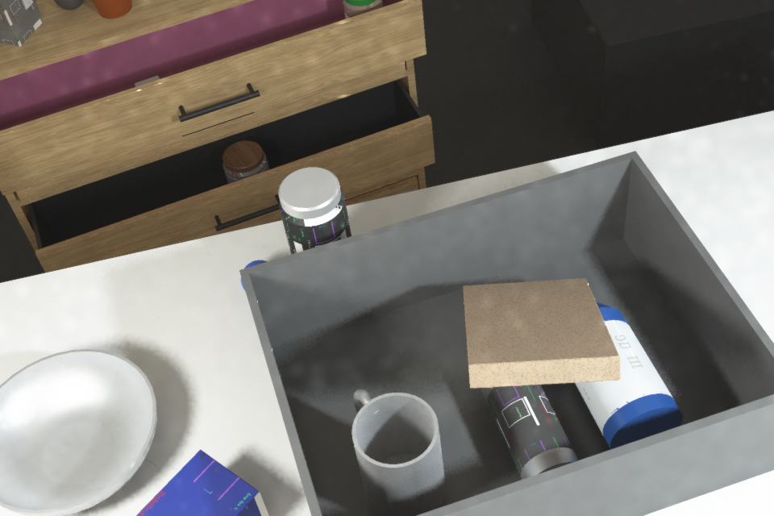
> What's the distance from my viewpoint to the box near (537,334) (mm)?
852 millimetres
> Give me the range from the camera to the bowl near (72,431). (Unit: mm)
1004 millimetres
> How much is the distance from the box near (537,334) to the spot at pixel (228,211) (mm)?
1244 millimetres
